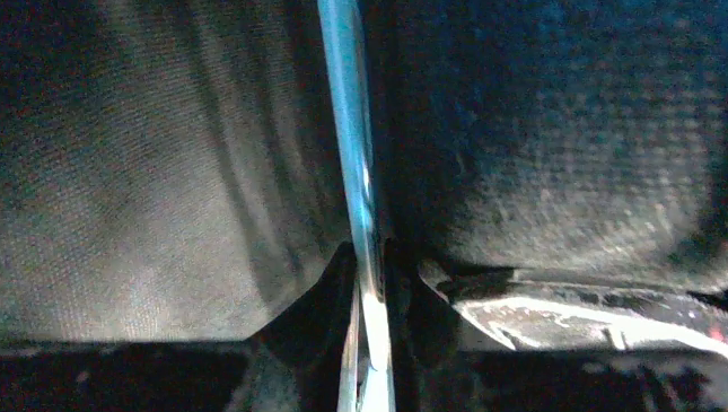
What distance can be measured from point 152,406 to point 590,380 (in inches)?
1.12

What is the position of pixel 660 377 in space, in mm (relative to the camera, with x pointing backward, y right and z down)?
(-32, 20, 11)

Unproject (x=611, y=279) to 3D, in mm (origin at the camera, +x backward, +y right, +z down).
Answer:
(-87, 45, 13)

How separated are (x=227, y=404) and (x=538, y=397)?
0.020 m

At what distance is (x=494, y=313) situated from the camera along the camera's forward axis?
9.0 cm

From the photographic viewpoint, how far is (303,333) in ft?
0.259

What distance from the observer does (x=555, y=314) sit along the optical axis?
8.6cm

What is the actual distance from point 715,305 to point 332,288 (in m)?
0.076

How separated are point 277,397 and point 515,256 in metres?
0.062

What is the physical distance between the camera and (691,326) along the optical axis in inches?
3.57

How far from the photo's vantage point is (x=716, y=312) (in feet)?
0.310

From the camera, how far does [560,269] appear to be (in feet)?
0.286

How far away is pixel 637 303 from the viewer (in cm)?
8.9

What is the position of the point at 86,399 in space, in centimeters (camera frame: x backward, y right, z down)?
(-3.2, -1.8, 1.3)

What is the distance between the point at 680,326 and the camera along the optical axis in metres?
0.090

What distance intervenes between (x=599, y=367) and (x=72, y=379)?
0.116 ft

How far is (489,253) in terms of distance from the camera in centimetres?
8.9
